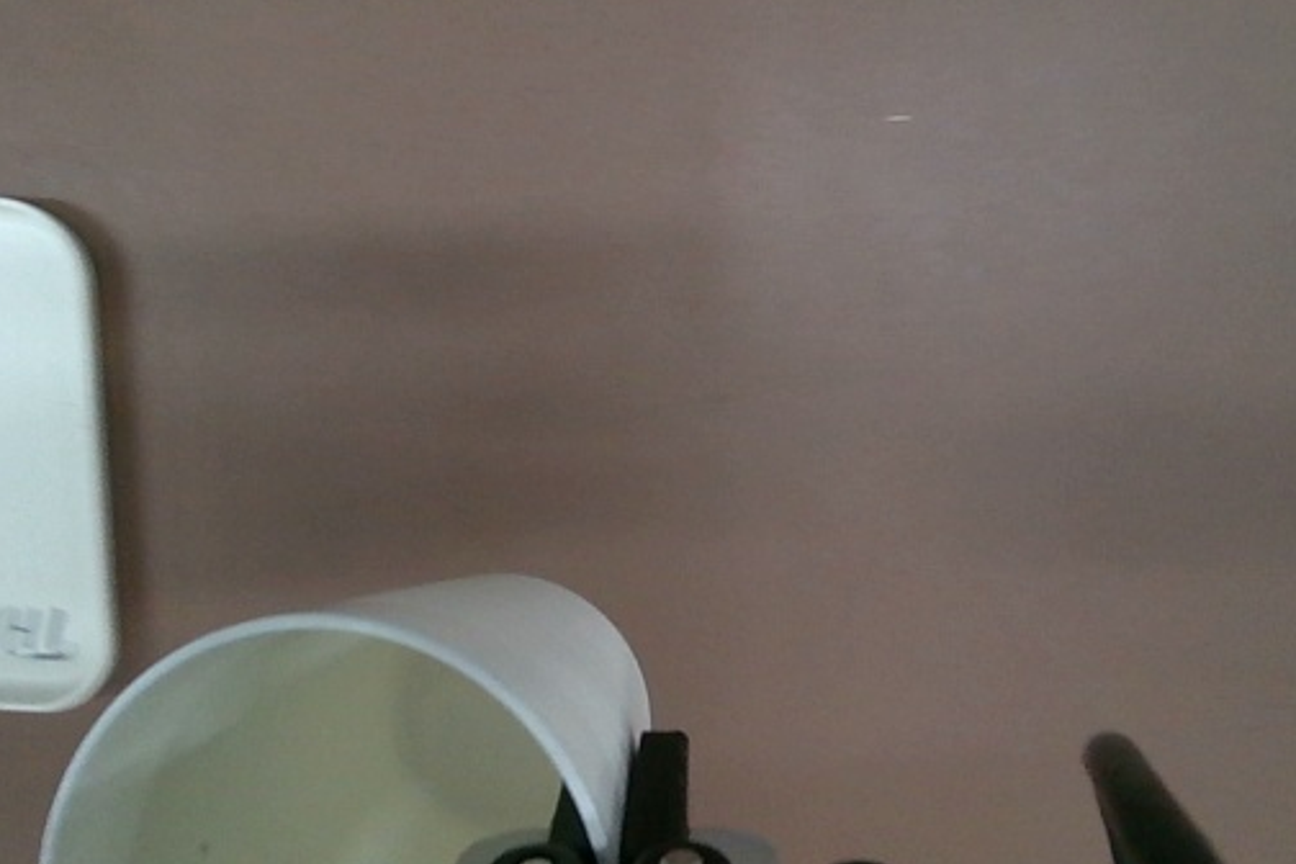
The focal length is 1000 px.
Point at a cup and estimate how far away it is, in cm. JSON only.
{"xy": [389, 731], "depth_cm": 18.8}
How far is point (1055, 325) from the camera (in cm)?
40.3
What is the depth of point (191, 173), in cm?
39.4
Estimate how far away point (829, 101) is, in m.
0.39
